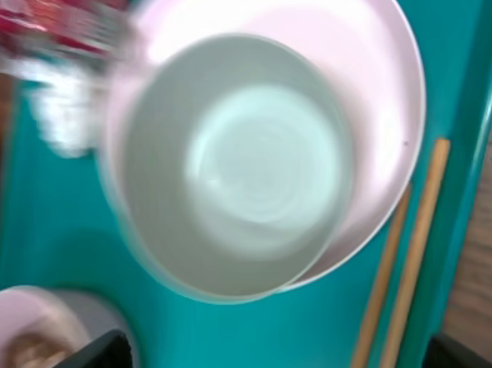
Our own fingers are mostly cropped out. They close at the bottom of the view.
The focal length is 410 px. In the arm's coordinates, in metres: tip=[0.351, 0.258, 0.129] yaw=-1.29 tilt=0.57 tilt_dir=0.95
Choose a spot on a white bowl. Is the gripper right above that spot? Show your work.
White bowl: pixel (242, 156)
Spot straight below the gripper: (366, 274)
Error right in the picture ~ -0.070 m
Error up in the picture ~ 0.063 m
Picture right, in the arm's axes = (cos(yaw), sin(yaw)) = (cos(-1.29), sin(-1.29)) = (0.277, -0.961)
Picture up, in the arm's axes = (-sin(yaw), cos(yaw)) = (0.961, 0.277)
Move = error right * picture right + error up * picture up = -0.070 * (0.277, -0.961) + 0.063 * (0.961, 0.277) = (0.041, 0.085) m
Goal = tip + move = (0.351, 0.258) + (0.041, 0.085) = (0.392, 0.343) m
Distance to move = sqrt(0.041**2 + 0.085**2) = 0.094 m
Lined up (within 0.02 m)? 0.094 >= 0.02, so no
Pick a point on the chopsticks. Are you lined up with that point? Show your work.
Chopsticks: pixel (401, 308)
Spot straight below the gripper: (366, 274)
Error right in the picture ~ 0.017 m
Error up in the picture ~ -0.015 m
Picture right, in the arm's axes = (cos(yaw), sin(yaw)) = (cos(-1.29), sin(-1.29)) = (0.277, -0.961)
Picture up, in the arm's axes = (-sin(yaw), cos(yaw)) = (0.961, 0.277)
Move = error right * picture right + error up * picture up = 0.017 * (0.277, -0.961) + (-0.015) * (0.961, 0.277) = (-0.010, -0.020) m
Goal = tip + move = (0.351, 0.258) + (-0.010, -0.020) = (0.341, 0.238) m
Distance to move = sqrt((-0.010)**2 + (-0.020)**2) = 0.022 m
Lined up (within 0.02 m)? 0.022 >= 0.02, so no
